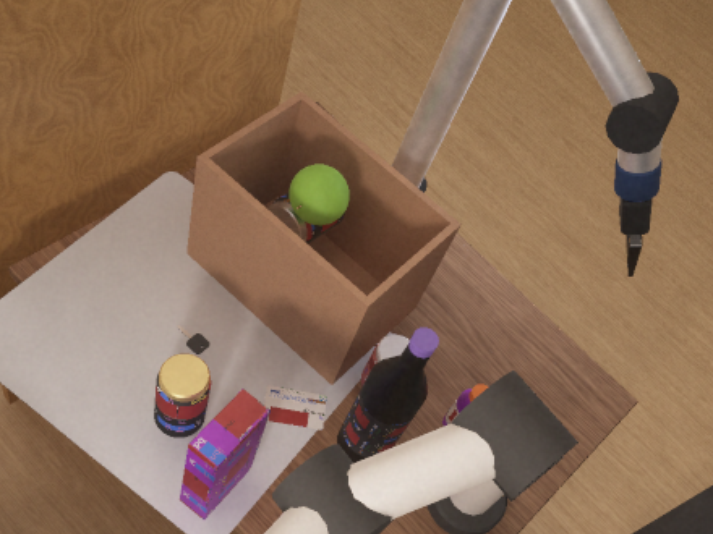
Operator: How far does point 336,360 lie from the point of view of this shot? I need it in millimetres. Format: JSON
Robot: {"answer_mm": 1168}
Operator: Is the card at 295,406 further away from the camera than the box at 222,453? Format: JSON
Robot: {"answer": true}
Operator: Estimate the real-world distance between the box at 222,453 and the jar at 182,395. I need it in millimetres. Format: JSON
Robot: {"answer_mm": 126}
Operator: Not the pixel distance, the real one: how far is the bottle at 388,400 from point 219,444? I need it in millimetres. Format: JSON
Robot: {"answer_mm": 205}
Operator: What depth would a depth sensor at the camera report for the jar at 182,395? I need it in millimetres. Format: JSON
Robot: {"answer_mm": 1024}
Operator: Which is farther away in this picture, point 114,62 or the bottle at 388,400? Format: JSON
Robot: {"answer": "point 114,62"}
Operator: Please tell me whether point 383,329 or point 566,15 is farther from the camera. Format: JSON
Robot: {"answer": "point 383,329"}
